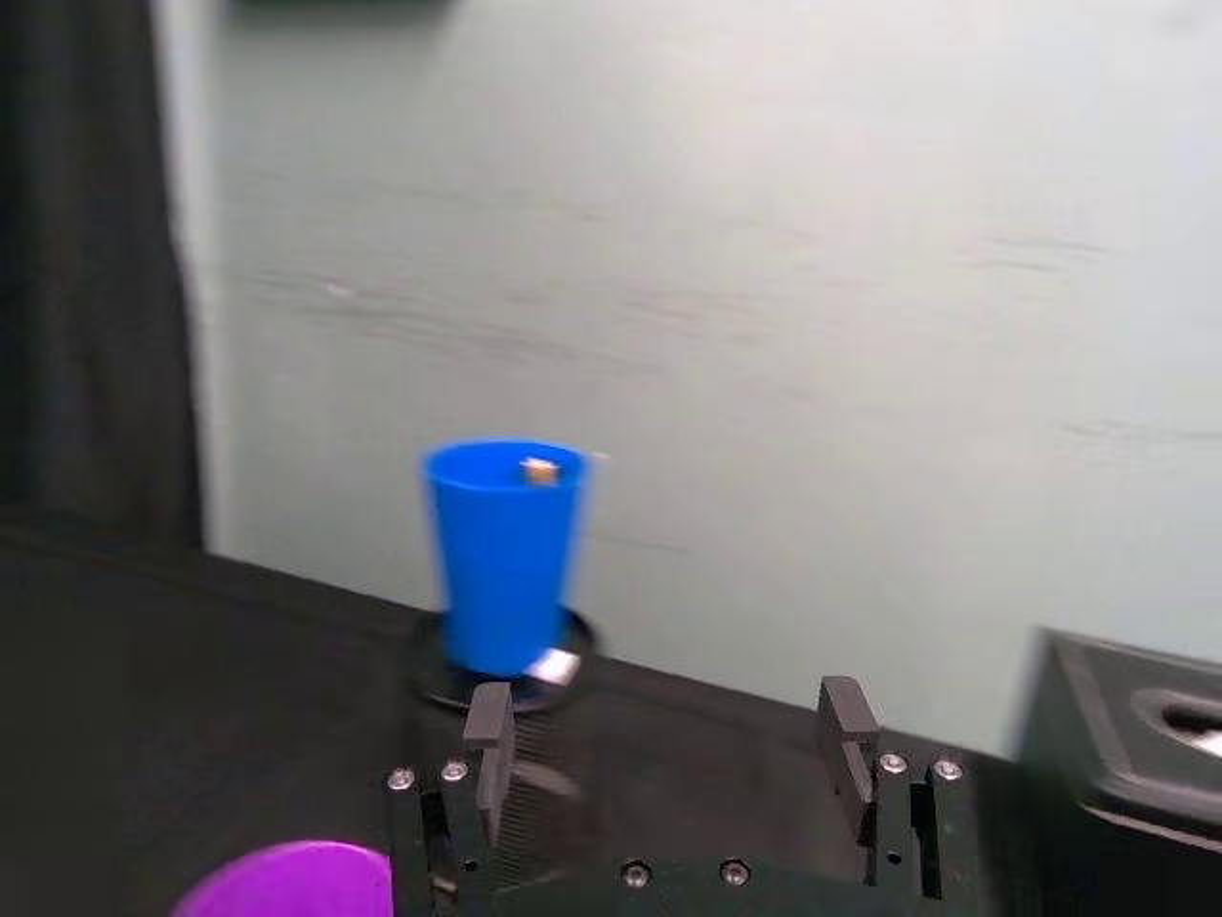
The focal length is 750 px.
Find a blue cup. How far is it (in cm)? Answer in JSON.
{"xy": [501, 554], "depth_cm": 27.2}
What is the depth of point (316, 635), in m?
0.50
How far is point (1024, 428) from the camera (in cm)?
65.3
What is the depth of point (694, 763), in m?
0.40
